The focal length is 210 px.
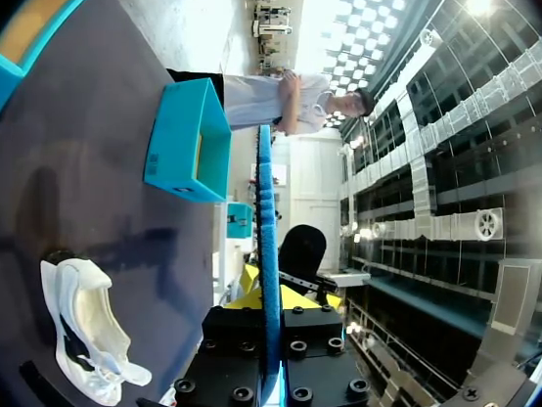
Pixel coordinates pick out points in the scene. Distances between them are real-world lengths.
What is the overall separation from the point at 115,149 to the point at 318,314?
1.468ft

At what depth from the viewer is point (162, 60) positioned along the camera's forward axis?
146.0cm

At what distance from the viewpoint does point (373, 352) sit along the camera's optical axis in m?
4.745

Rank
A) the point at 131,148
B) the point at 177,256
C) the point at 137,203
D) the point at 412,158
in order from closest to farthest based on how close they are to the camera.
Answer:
the point at 131,148 → the point at 137,203 → the point at 177,256 → the point at 412,158

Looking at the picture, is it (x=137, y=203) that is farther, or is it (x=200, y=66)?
(x=200, y=66)

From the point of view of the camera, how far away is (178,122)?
1.502 ft

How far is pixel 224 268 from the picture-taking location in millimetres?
1546

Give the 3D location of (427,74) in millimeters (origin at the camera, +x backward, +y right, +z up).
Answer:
(-3197, 3753, 3167)

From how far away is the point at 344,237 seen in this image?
7.437 m

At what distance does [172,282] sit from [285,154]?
24.134 ft

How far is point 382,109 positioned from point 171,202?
6.484 metres

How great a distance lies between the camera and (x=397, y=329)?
163.67 inches

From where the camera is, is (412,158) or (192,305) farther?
(412,158)

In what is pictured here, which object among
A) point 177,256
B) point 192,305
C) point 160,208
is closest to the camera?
point 160,208

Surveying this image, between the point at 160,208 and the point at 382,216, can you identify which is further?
the point at 382,216

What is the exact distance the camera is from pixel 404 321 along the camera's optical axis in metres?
4.007

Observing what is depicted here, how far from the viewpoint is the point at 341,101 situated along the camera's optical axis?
1147 mm

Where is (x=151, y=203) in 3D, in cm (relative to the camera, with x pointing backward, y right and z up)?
(-48.3, -31.7, 0.3)

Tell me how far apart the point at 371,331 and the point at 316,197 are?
5.208m

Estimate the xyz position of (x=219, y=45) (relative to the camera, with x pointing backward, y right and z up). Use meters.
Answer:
(-2.906, -0.962, 2.908)

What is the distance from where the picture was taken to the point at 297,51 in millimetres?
5177

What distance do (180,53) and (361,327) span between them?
8341 millimetres

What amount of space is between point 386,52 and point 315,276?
277.63 inches
